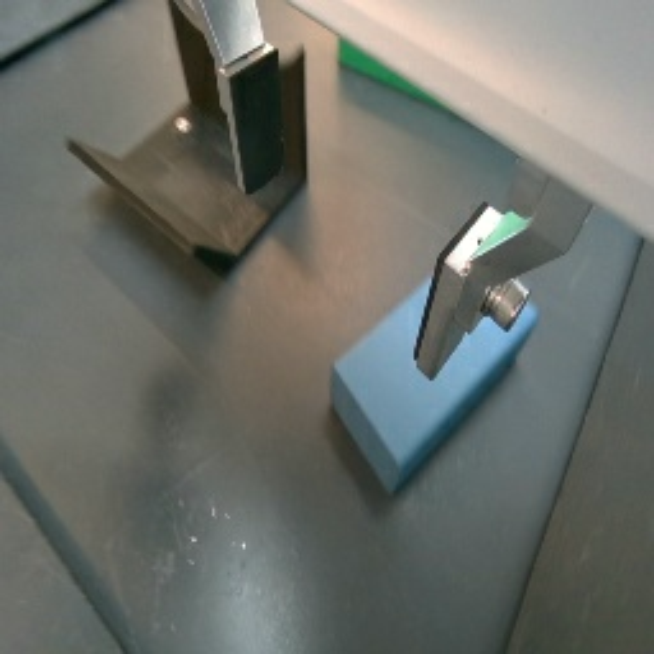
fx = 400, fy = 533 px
Say which is nearer to the lens: the surface at (545, 65) or the surface at (310, 42). Reply in plain English. Answer: The surface at (545, 65), by the look of it.
Check: the surface at (499, 410) nearer than 30 centimeters to camera? Answer: yes
Between the surface at (34, 519) and the surface at (54, 632), which is at greater depth? Reply in plain English. Answer: That's the surface at (34, 519).
Please report the distance between the lens and the surface at (113, 77). Use centimeters. Reply in plain English. Answer: It's roughly 35.2 centimeters from the lens.
At what distance from the camera does the surface at (553, 328) appear in centimeters? Reply in plain English. Answer: 23.8 centimeters, roughly.
Please give distance of the surface at (113, 77) from the surface at (553, 328). Use centimeters. Reply in plain English. Answer: Looks like 38.2 centimeters.
